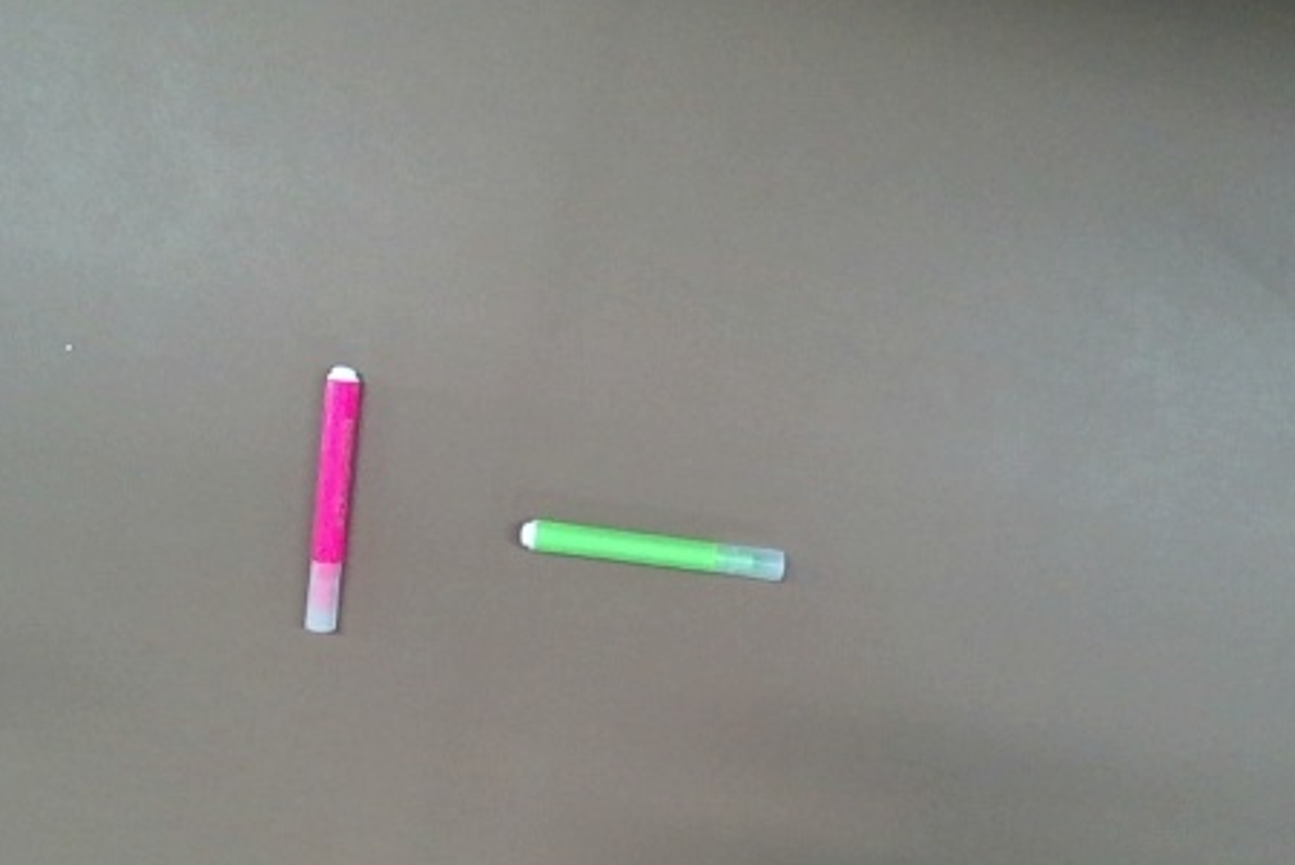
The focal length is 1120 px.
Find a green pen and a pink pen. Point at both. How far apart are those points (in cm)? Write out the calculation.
Green pen: at (552, 538), depth ≈ 56.1 cm
Pink pen: at (343, 383), depth ≈ 54.9 cm
Offset in the image plane ≈ 12.9 cm
Depth offset = 56.1 - 54.9 = 1.2 cm
Distance = √(offset in the image plane² + depth offset²) = √(12.9² + 1.2²) = 13.0 cm
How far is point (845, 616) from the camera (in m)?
0.572
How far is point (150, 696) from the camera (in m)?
0.582
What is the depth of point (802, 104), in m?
0.534
